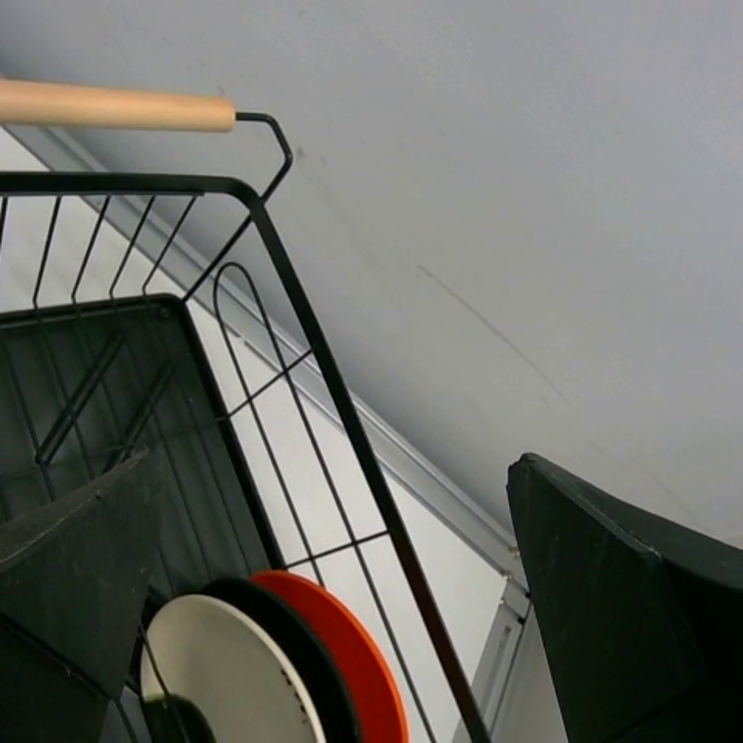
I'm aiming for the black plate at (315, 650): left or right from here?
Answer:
Pretty sure it's left.
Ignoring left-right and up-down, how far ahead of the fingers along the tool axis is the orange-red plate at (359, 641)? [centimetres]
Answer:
About 2.6 cm, forward only.
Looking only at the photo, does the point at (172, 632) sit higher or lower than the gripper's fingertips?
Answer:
In the photo, the point at (172, 632) appears lower than the gripper's fingertips.
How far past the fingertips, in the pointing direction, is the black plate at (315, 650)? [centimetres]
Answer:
It's 1.8 cm.
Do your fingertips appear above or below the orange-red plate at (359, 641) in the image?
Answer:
In the image, the fingertips are above the orange-red plate at (359, 641).
